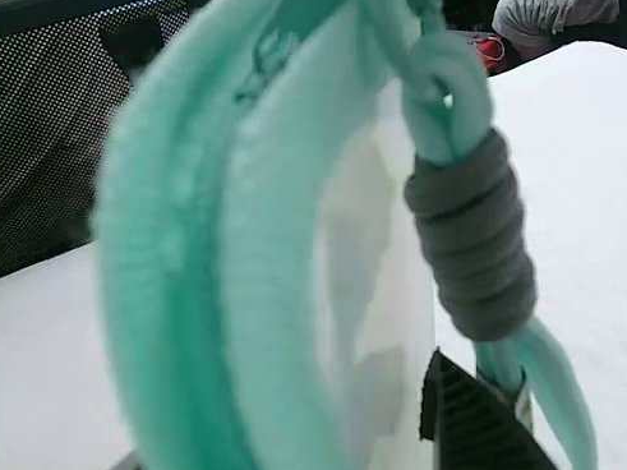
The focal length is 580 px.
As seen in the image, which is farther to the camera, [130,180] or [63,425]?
[63,425]

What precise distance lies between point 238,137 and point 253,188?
0.41 inches

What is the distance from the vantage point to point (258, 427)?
111 mm

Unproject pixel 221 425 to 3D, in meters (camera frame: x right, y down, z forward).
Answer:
(-0.018, 0.037, 0.110)

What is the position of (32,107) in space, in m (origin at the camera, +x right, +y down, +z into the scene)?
(-0.260, -0.117, 0.543)

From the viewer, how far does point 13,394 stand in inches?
13.18

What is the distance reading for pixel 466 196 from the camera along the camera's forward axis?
143 millimetres

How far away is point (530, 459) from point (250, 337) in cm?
7.9

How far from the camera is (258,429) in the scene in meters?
0.111

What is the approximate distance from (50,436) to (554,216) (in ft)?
1.034

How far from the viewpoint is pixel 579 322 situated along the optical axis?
285 mm

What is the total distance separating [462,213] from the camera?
0.145 meters

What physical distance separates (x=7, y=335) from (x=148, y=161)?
338 millimetres

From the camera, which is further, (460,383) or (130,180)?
(460,383)

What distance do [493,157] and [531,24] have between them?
1459 mm

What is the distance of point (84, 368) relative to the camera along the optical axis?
1.114 feet

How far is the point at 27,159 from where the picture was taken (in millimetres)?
568

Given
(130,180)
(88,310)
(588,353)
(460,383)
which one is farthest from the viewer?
(88,310)

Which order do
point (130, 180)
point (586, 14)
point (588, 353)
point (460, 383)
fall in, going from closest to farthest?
point (130, 180) → point (460, 383) → point (588, 353) → point (586, 14)

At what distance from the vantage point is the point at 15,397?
1.089ft

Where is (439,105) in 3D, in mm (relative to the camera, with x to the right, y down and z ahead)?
(30, -31, 138)

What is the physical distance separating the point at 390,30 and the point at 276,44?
0.093ft

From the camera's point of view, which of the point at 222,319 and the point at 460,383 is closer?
the point at 222,319
